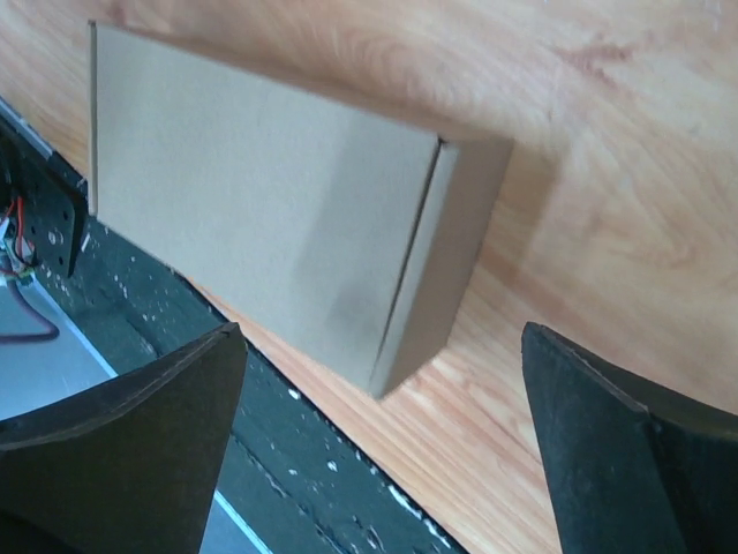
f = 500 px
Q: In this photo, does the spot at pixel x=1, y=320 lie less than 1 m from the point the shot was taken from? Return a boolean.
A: true
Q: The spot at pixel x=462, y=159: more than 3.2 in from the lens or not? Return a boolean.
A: true
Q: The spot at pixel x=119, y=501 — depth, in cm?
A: Its depth is about 8.1 cm.
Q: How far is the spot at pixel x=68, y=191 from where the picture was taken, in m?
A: 0.347 m.
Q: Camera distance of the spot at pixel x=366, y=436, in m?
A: Somewhere near 0.250 m.
